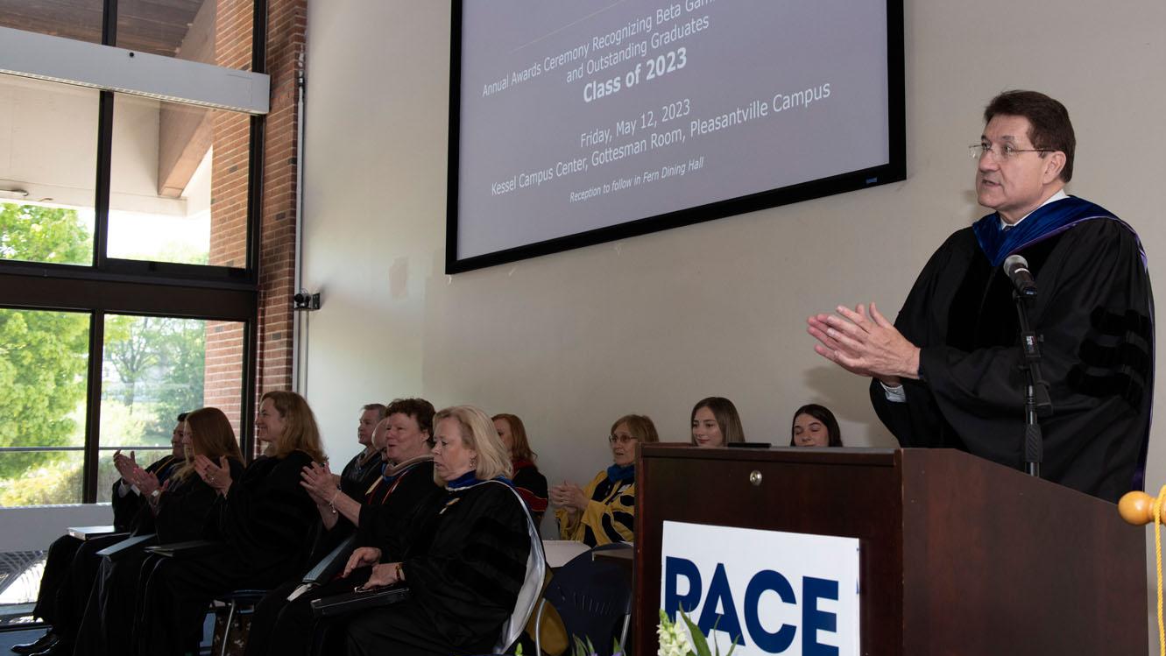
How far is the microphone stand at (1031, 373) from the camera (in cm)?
172.9
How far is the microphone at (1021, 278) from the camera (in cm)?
171.7
